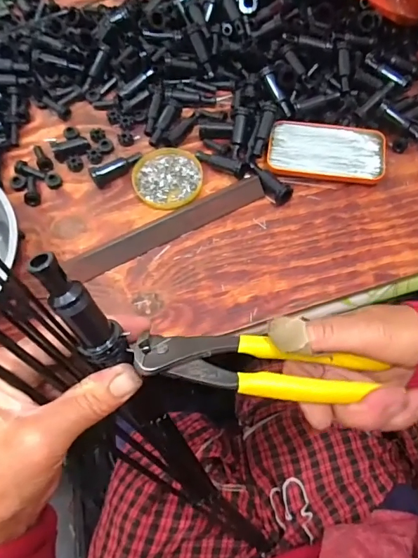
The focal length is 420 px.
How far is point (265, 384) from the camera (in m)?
0.242
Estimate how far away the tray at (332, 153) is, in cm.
52.3
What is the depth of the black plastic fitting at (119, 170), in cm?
51.6
